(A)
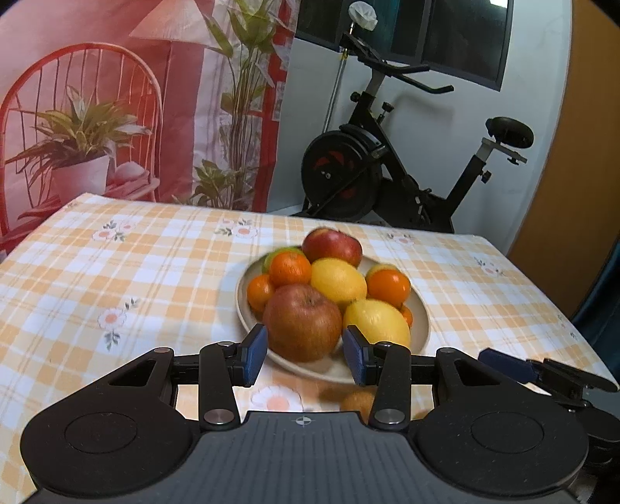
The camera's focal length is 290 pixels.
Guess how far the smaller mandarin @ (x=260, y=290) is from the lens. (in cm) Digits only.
26.1
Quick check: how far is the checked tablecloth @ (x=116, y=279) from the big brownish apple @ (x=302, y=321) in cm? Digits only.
22.4
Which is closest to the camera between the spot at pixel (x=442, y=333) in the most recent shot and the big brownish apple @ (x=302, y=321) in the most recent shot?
big brownish apple @ (x=302, y=321) in the most recent shot
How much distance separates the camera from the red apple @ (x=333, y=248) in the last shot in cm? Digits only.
30.4
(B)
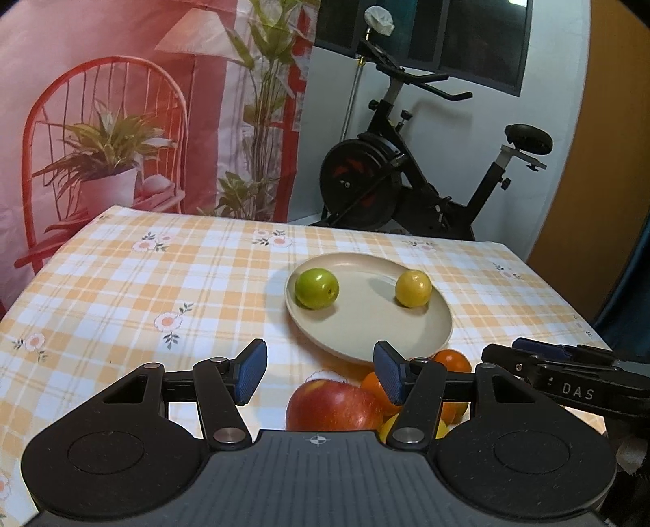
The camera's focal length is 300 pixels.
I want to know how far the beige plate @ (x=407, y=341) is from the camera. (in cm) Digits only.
31.8
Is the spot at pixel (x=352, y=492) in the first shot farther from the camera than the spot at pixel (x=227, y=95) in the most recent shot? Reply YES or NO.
NO
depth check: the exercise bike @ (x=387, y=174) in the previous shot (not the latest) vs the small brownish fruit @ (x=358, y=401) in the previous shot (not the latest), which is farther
exercise bike
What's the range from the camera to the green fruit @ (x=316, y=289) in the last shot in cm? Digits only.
31.9
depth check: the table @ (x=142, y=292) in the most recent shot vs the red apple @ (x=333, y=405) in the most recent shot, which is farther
table
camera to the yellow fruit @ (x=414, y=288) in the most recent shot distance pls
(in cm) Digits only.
35.1
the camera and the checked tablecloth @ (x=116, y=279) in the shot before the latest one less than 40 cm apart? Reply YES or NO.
YES
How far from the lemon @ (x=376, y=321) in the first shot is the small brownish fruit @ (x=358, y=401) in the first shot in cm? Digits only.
6.4
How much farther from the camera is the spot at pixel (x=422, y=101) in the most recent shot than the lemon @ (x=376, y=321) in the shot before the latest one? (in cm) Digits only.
110.9
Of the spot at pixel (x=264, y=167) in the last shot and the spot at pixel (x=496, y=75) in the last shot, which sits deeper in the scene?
spot at pixel (x=496, y=75) in the last shot
